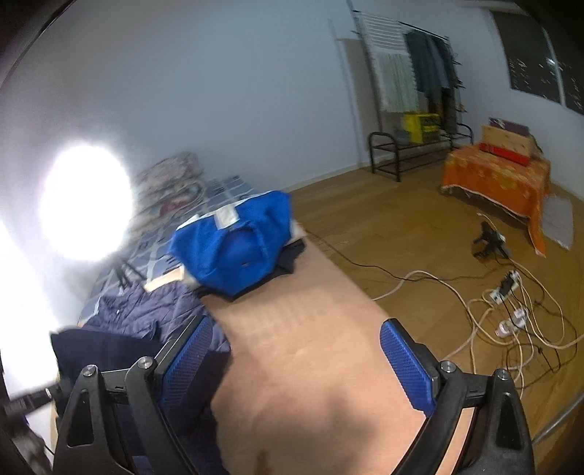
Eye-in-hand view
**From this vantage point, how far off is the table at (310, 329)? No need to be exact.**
approximately 40 centimeters

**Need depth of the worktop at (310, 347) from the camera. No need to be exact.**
approximately 37 centimeters

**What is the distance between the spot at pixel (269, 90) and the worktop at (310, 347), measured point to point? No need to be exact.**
approximately 172 centimeters

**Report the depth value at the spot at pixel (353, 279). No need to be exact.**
approximately 91 centimeters

